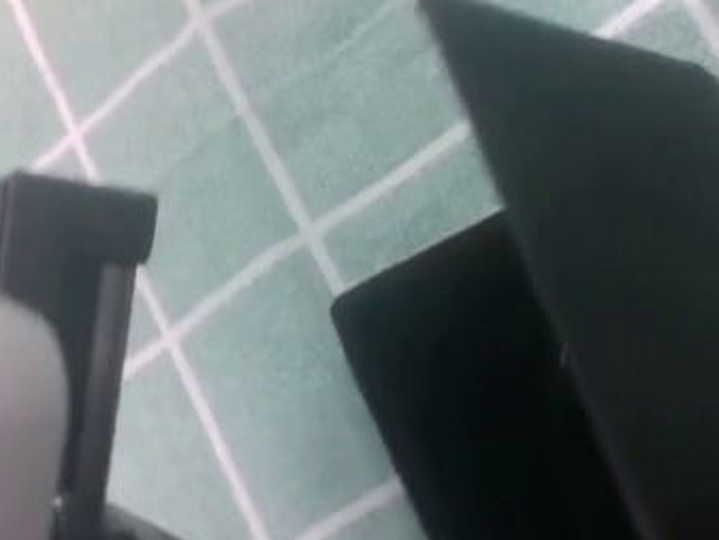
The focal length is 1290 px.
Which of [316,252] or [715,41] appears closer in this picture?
[715,41]

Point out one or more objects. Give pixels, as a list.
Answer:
- lid (662, 242)

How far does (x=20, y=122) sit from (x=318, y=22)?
0.245 feet

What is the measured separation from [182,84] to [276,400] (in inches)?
2.58

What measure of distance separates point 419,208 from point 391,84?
0.024 meters

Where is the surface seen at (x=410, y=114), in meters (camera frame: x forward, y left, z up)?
(0.233, -0.009, 0.028)

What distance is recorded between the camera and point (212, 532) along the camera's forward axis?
24.9 centimetres

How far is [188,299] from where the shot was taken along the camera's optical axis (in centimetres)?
25.5

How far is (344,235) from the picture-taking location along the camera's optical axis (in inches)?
9.38

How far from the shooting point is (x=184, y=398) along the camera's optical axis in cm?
25.5

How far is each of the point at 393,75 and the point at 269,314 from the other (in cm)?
5.1

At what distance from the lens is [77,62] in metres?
0.273

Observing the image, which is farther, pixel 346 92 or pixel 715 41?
pixel 346 92

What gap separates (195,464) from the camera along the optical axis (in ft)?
0.830

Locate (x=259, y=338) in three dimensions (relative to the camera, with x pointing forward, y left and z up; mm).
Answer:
(247, 19, -13)

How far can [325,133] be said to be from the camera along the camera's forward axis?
242 mm

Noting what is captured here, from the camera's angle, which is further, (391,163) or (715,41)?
(391,163)

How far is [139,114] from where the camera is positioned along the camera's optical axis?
0.263 meters
